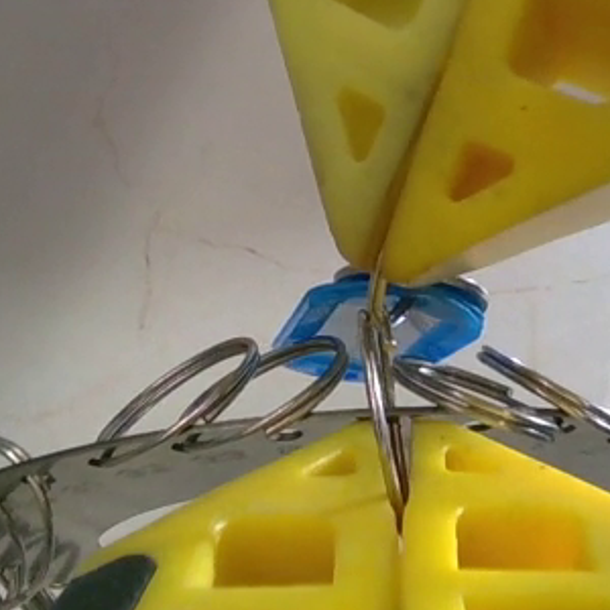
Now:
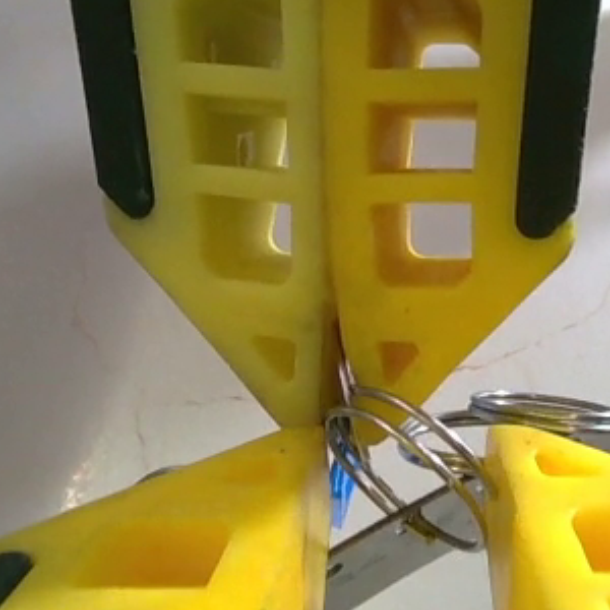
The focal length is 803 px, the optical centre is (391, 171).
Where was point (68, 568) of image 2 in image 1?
on the gripper
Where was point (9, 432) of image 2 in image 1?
[12, 213]
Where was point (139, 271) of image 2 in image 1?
[173, 89]
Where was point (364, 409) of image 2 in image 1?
moved
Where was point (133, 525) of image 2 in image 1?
on the gripper
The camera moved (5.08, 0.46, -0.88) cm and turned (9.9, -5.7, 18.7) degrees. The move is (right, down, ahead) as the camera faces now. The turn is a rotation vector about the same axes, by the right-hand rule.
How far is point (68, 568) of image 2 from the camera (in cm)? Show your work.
Same point in image 1: it moves with the camera, so can't triangulate
Depth by eye ≈ 6.4 cm
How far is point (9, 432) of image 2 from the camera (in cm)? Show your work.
Same point in image 1: (12, 213)
Lens distortion: small
With the camera's turn undone = (12, 213) rotated by (-9.9, 5.7, -18.7) degrees = (148, 456)
Disparity in x = 148 - 9 = 139 px
Pixels from centre = 148 - 391 = -243 px
Depth = (focal length · move right - pixels from centre · move ahead) / disparity = (803 · 5.08 - (-243) · (-0.88)) / 139 = (4079.24 - 213.84) / 139 = 3865.4 / 139 = 27.8 cm
